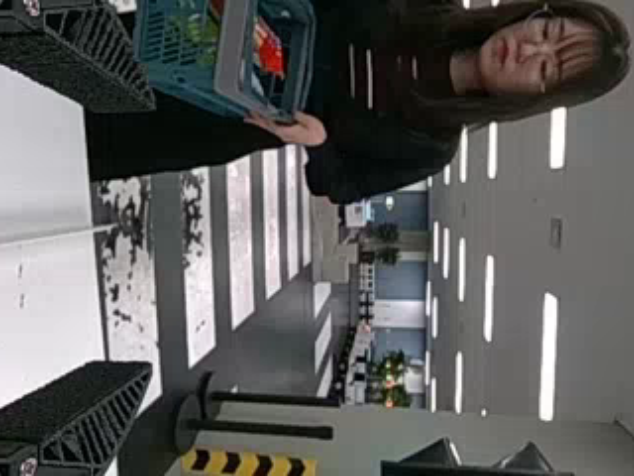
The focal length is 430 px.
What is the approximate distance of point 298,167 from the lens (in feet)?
18.429

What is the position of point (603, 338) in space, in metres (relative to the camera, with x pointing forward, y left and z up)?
(2.989, -2.000, -0.700)

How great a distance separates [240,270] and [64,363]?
2908 mm

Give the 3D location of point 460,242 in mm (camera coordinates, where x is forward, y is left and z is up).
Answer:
(8661, -2889, -99)

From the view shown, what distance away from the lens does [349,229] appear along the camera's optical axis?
945.4cm

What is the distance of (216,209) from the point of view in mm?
2999

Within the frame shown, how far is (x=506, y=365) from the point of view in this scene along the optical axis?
5.310 metres

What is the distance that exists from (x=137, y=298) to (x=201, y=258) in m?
0.722

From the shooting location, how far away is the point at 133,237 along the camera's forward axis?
2.030 meters

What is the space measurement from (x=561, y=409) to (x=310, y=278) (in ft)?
12.093

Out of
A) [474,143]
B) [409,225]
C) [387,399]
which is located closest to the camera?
[474,143]

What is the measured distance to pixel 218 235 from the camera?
305.4cm

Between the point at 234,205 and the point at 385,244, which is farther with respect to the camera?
the point at 385,244

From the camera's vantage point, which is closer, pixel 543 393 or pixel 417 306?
pixel 543 393

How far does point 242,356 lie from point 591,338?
2672mm

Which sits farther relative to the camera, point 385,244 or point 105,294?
point 385,244

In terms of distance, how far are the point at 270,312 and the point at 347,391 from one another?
5501 mm

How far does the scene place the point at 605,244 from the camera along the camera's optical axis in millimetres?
2987

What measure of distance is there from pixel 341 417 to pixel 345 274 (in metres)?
3.983

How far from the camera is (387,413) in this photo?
298.9cm

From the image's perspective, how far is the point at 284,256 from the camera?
491.3 cm

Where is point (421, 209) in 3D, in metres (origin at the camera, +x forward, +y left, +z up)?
(12.019, -2.900, 0.806)

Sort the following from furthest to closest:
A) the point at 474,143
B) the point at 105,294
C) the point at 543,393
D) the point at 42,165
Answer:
the point at 474,143 > the point at 543,393 > the point at 105,294 > the point at 42,165
